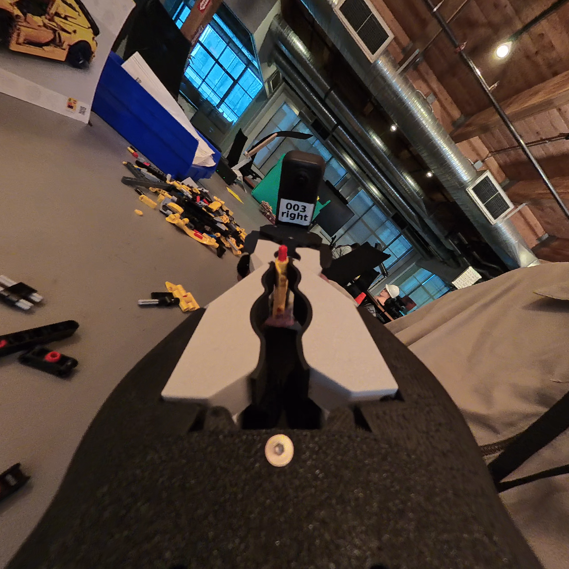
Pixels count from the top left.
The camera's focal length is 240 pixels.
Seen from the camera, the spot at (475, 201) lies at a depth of 11 feet.
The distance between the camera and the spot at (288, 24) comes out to 14 feet.
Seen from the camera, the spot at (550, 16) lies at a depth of 7 feet.
